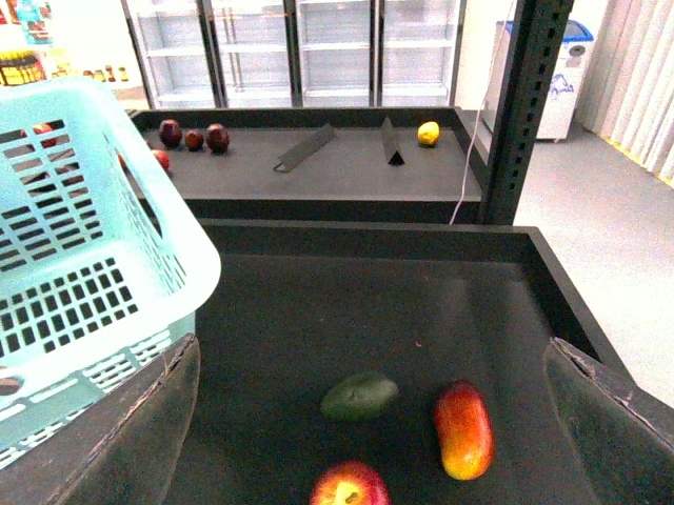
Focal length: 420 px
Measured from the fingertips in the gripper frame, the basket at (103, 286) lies 26.6 cm left, 18.8 cm down and 30.4 cm forward.
